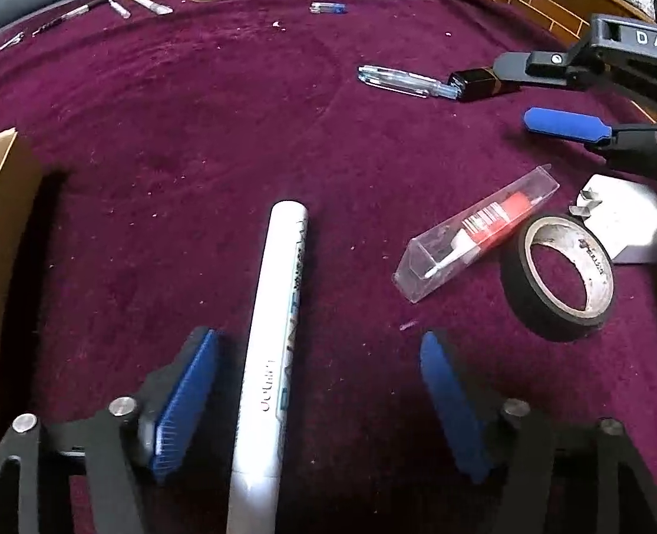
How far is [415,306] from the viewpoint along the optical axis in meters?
0.135

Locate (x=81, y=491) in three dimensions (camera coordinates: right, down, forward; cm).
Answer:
(-8.4, 8.1, 8.5)

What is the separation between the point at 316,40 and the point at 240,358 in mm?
252

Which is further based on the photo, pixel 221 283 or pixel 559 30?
pixel 559 30

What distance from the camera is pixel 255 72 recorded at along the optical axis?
0.217m

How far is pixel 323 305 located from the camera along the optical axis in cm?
13.3

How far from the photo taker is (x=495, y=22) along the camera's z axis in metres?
0.305

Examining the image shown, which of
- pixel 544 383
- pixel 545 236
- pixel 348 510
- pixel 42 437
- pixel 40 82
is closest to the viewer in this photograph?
pixel 42 437

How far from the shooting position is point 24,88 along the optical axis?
0.214m

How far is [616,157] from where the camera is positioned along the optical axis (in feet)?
0.552

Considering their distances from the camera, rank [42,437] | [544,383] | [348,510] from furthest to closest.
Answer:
1. [544,383]
2. [348,510]
3. [42,437]

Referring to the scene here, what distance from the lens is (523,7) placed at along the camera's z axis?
2.419 ft

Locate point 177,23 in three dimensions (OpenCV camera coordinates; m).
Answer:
(-0.148, -0.237, 0.272)

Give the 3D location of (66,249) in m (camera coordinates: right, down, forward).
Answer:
(-0.121, -0.006, 0.135)

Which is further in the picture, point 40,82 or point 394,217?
point 40,82

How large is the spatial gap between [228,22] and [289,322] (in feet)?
0.983

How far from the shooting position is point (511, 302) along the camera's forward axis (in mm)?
137

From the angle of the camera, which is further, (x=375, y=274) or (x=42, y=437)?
(x=375, y=274)

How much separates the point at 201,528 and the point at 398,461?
0.221ft

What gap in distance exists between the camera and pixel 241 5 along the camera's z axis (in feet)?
0.940

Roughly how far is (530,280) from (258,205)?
0.385ft

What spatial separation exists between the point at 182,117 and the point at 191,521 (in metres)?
0.202

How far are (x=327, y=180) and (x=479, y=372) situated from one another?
0.108 meters
